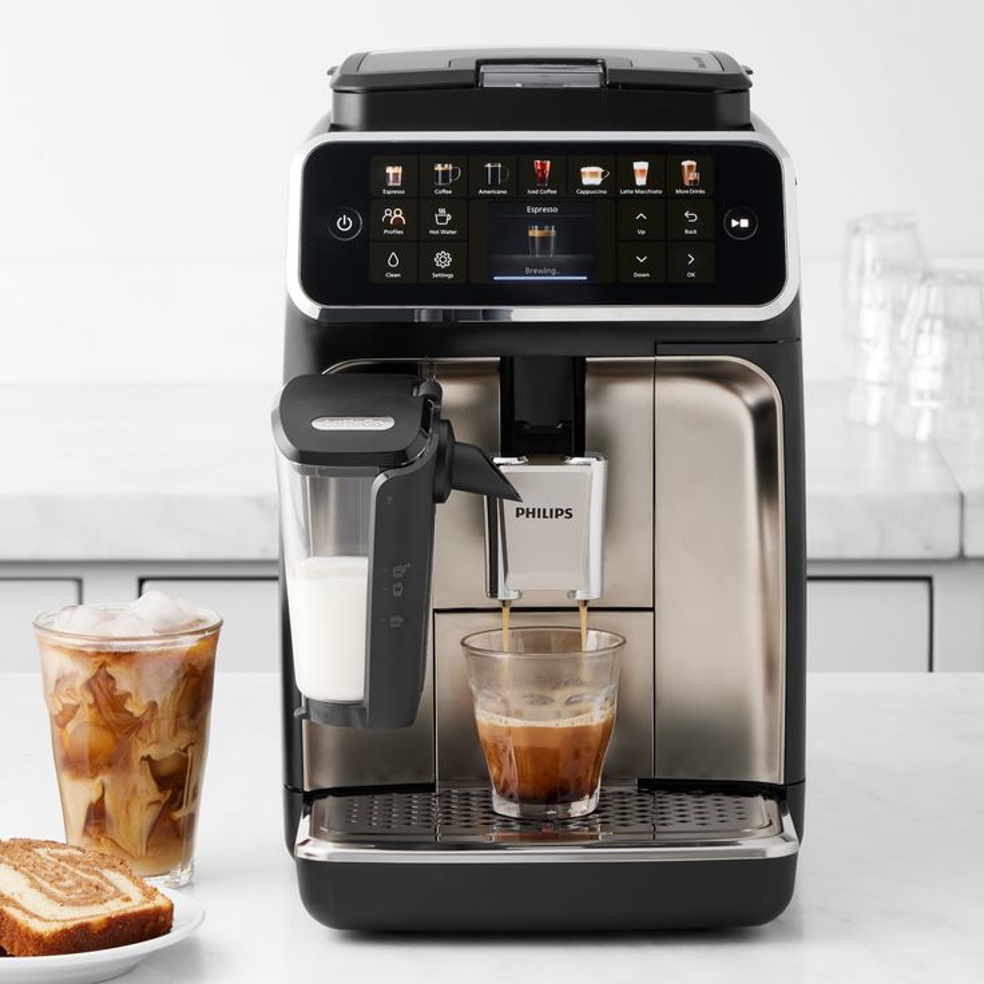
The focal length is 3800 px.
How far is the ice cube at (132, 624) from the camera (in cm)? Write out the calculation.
Endpoints: (104, 628), (153, 628)
Real span ≈ 2.1 cm
Span in pixels = 153 − 104 = 49 px
Distance from the camera = focal length × real span ÷ span in pixels = 3800 × 2.1 ÷ 49 = 162.9 cm
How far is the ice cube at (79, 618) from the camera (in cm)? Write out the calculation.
Endpoints: (52, 621), (112, 620)
Real span ≈ 2.6 cm
Span in pixels = √((112 − 52)² + (621 − 620)²) = 60 px
Distance from the camera = focal length × real span ÷ span in pixels = 3800 × 2.6 ÷ 60 = 164.7 cm
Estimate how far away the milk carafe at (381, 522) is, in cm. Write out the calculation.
Endpoints: (395, 374), (395, 729)
Real span ≈ 14.9 cm
Span in pixels = 729 − 374 = 355 px
Distance from the camera = focal length × real span ÷ span in pixels = 3800 × 14.9 ÷ 355 = 159.5 cm
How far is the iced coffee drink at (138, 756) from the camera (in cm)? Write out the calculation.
Endpoints: (168, 596), (138, 875)
Real span ≈ 12.1 cm
Span in pixels = √((168 − 138)² + (875 − 596)²) = 281 px
Distance from the camera = focal length × real span ÷ span in pixels = 3800 × 12.1 ÷ 281 = 163.6 cm
